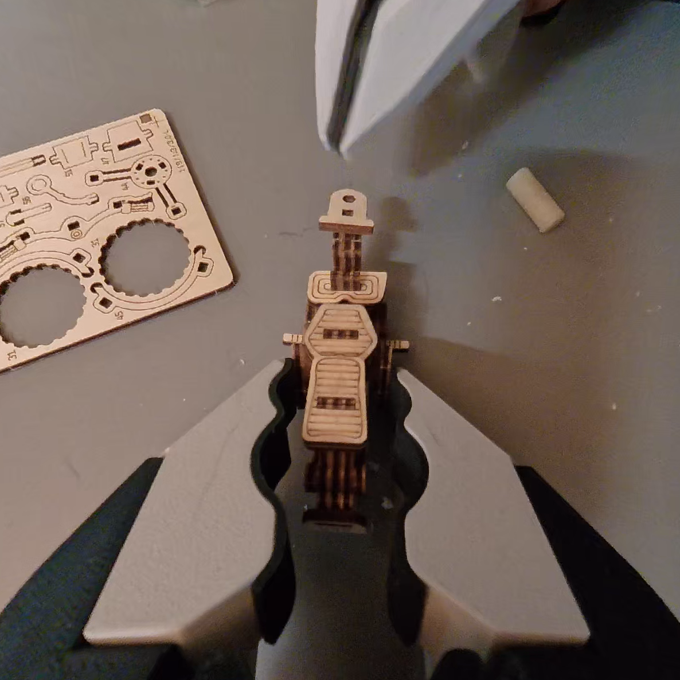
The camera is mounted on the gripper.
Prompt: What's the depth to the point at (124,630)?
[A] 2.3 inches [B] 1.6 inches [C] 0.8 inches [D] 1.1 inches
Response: A

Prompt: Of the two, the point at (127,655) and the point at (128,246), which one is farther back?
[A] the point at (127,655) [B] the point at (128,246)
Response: B

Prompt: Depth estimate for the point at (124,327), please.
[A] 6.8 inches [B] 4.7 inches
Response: A

